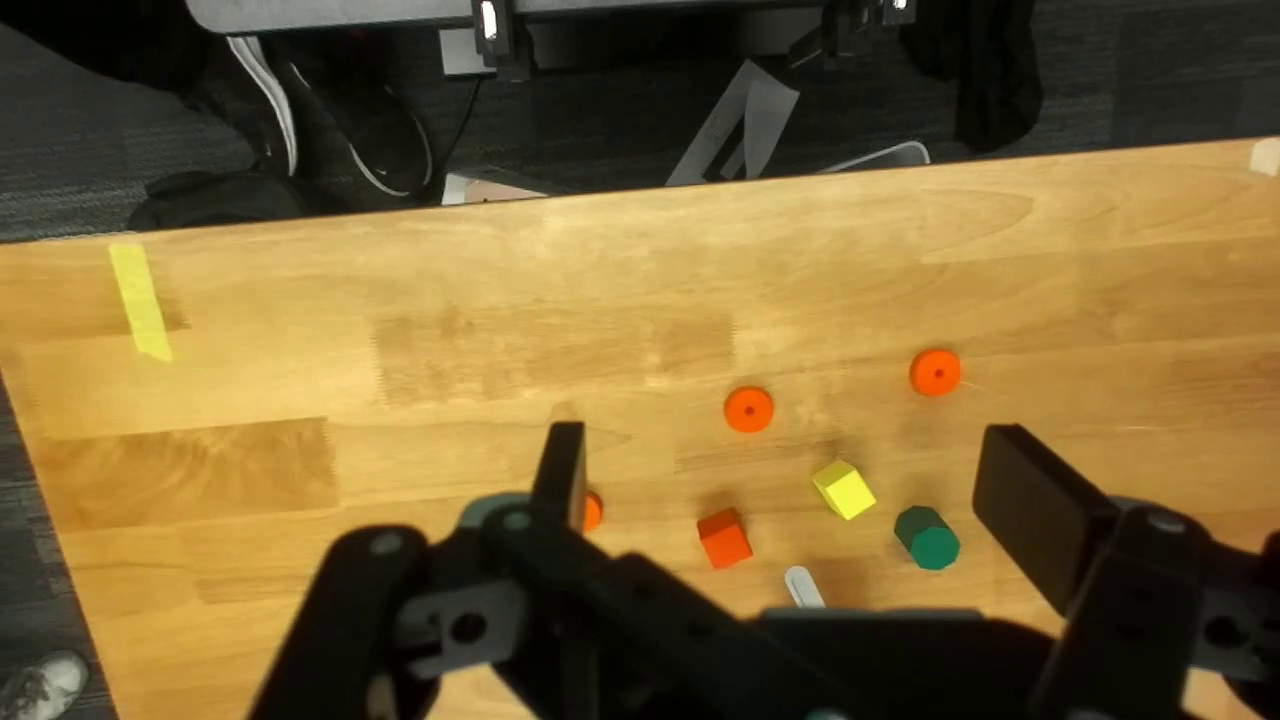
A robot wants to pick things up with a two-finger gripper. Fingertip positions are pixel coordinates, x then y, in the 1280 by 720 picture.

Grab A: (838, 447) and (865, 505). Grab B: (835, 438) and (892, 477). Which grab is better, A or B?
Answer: A

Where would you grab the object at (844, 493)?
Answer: [[809, 501], [867, 466]]

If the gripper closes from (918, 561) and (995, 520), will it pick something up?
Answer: No

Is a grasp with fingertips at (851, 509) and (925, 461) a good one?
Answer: No

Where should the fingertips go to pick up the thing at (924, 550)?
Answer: [[891, 550], [949, 508]]

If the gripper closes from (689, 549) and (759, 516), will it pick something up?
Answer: Yes

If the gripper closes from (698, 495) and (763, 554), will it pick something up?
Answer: Yes

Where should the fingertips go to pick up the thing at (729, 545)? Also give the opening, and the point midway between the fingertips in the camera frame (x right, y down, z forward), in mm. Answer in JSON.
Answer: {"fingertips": [[692, 545], [755, 520]], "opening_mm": 56, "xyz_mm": [65, 138, 594]}

